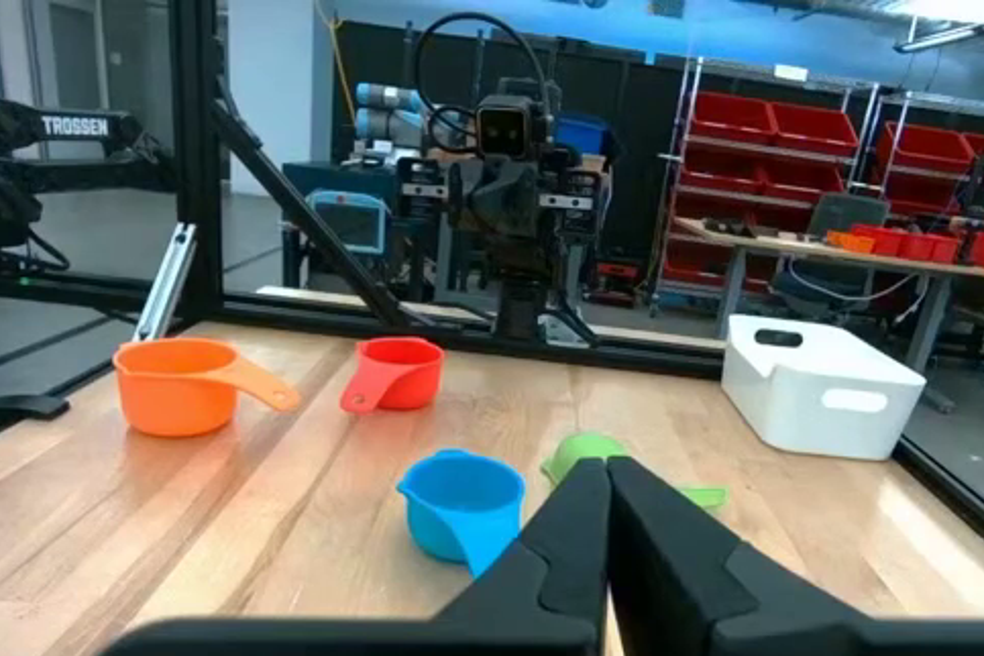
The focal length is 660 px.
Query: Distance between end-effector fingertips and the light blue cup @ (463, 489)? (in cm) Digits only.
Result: 32.2
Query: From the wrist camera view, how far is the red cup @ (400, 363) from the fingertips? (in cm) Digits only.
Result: 45.0
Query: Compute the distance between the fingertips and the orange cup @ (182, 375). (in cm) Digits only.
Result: 43.1
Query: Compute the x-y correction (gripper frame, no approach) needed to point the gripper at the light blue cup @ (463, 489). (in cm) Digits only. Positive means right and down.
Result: -5.7, 16.3
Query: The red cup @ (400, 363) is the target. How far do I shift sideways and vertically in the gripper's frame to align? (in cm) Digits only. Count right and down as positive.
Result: -12.3, 12.9
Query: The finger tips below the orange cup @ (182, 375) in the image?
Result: yes
